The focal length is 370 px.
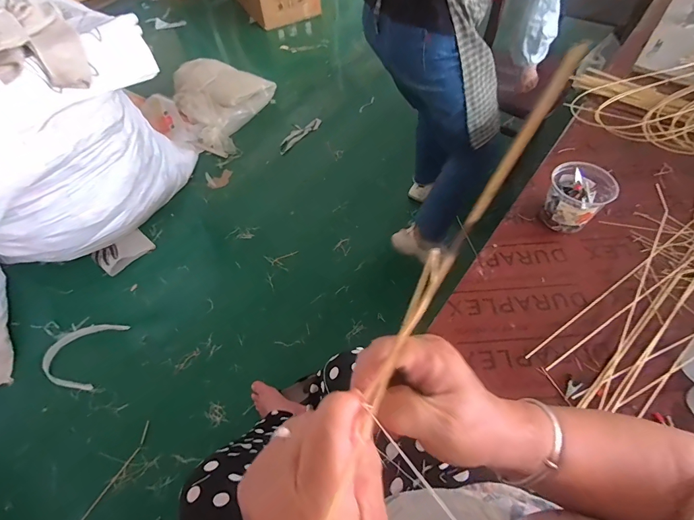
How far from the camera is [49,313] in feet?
4.863

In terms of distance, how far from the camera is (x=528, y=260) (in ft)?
2.477

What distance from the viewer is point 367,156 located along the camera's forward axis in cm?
189.2

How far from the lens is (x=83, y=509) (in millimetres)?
1124

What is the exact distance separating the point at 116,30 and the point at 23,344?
1210 mm

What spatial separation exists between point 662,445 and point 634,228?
2.189 feet

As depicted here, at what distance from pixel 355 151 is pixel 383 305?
866mm

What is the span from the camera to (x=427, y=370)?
21.3 cm

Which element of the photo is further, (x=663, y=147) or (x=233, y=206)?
(x=233, y=206)

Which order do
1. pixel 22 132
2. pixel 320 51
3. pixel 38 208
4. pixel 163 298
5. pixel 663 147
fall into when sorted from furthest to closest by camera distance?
1. pixel 320 51
2. pixel 163 298
3. pixel 38 208
4. pixel 22 132
5. pixel 663 147

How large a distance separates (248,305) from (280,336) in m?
0.173

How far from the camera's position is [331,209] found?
1863 millimetres

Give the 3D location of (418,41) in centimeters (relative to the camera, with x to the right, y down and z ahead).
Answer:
(18.1, -55.1, 94.1)

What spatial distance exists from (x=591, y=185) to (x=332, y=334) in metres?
0.971

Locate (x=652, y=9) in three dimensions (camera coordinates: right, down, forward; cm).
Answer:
(100.5, -82.3, 122.6)

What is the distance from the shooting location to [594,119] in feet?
3.092

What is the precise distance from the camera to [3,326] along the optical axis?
1.414 metres

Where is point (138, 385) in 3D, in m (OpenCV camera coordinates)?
(-0.766, 0.461, 1.367)

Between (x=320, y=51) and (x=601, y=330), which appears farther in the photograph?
(x=320, y=51)

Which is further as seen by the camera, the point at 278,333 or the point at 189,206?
the point at 189,206

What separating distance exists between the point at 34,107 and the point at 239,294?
88.3 centimetres

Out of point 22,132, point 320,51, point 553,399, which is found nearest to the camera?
point 553,399

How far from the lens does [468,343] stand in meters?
0.663
